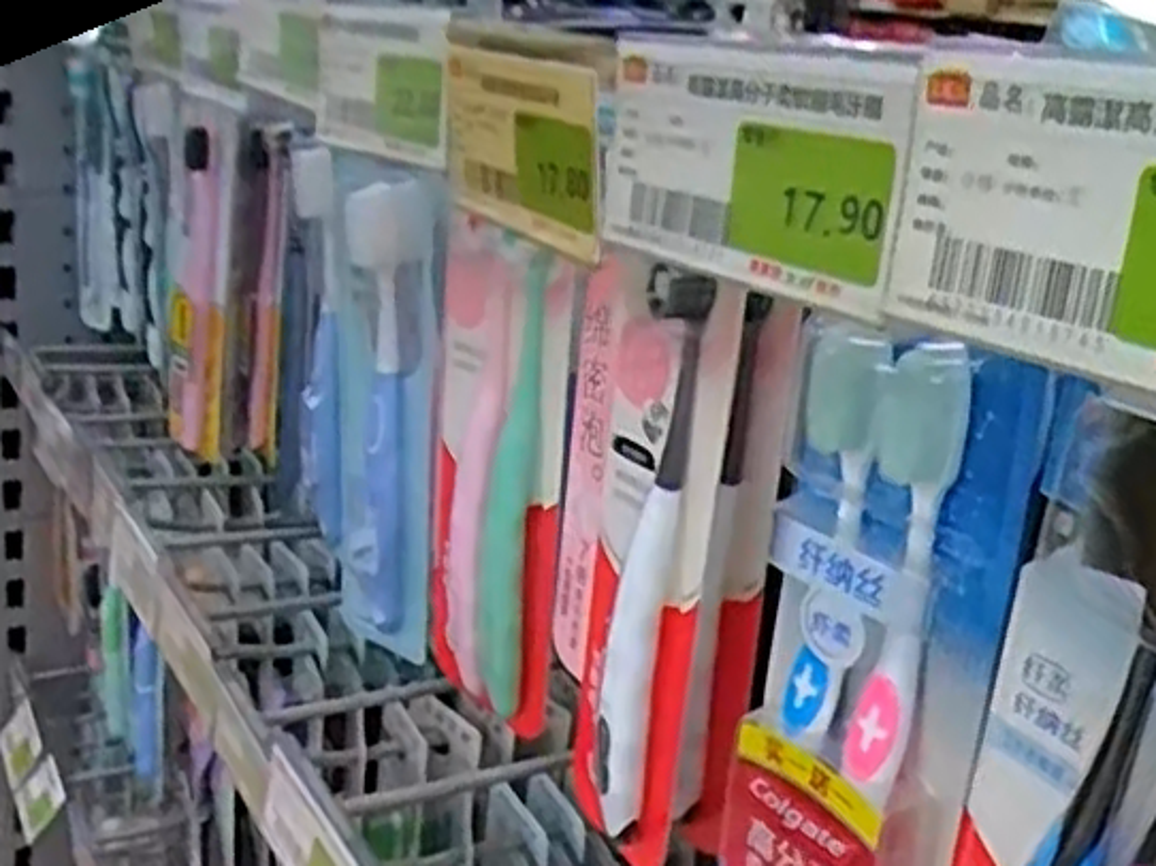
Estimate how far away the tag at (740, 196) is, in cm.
22.5
